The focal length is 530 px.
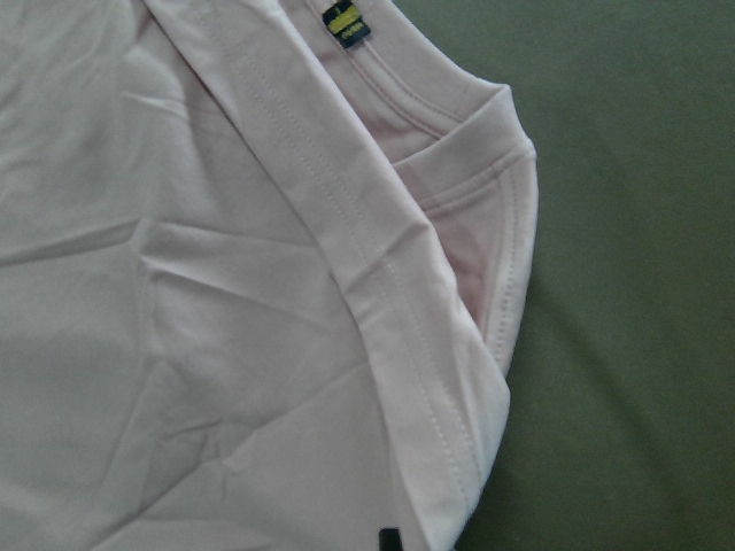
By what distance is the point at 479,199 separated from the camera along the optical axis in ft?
0.62

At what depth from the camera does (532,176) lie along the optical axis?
189 millimetres

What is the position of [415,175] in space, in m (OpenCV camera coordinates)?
(0.017, -0.036, 0.192)

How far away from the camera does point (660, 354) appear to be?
18.6 centimetres

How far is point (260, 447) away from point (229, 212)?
88mm

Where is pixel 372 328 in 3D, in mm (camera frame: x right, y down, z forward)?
(1, 20, 189)

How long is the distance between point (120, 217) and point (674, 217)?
0.663 ft

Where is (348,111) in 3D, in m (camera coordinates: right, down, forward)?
(-0.007, -0.059, 0.193)

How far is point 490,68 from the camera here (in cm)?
19.1

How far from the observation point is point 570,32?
0.19 m

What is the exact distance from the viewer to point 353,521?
0.19 m

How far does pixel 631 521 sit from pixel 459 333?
0.302 ft

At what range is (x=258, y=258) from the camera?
0.645 feet

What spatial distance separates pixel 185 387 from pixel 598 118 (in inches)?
7.07

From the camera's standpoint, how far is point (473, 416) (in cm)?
17.4

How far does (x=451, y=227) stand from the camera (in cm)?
19.1

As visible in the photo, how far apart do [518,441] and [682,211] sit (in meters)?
0.10

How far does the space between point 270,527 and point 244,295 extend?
8.6cm
